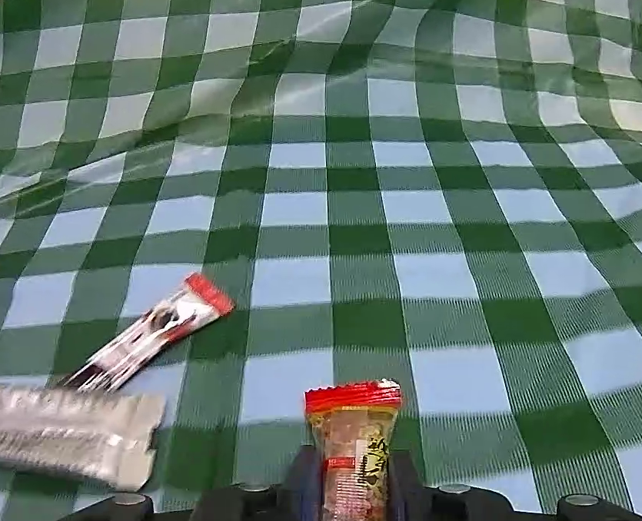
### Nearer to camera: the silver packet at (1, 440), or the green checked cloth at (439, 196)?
the silver packet

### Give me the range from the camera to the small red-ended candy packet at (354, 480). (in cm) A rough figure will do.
12 centimeters

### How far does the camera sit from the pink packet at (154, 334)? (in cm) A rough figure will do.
21 centimeters

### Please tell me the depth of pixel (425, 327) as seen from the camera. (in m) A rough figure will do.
0.21 meters

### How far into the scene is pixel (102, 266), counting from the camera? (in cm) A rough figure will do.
25 centimeters

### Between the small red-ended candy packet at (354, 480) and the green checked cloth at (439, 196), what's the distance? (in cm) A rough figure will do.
20 centimeters

